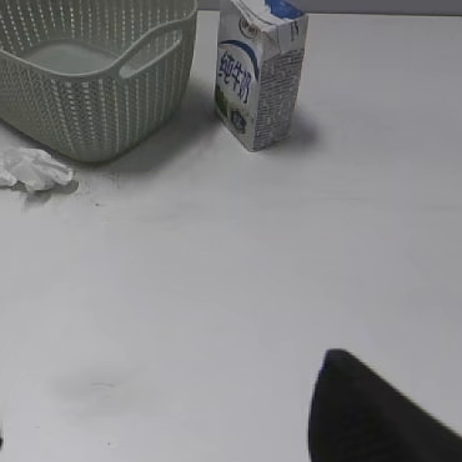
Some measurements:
Operator: With col = 1 - int(2 * x / width), which index would the basket located at <86, 75> get, column 1 or column 0?
Robot: column 1
Operator: To shove the basket located at <86, 75> toward the middle of the image, which side of it do you press on, right or left?
Robot: left
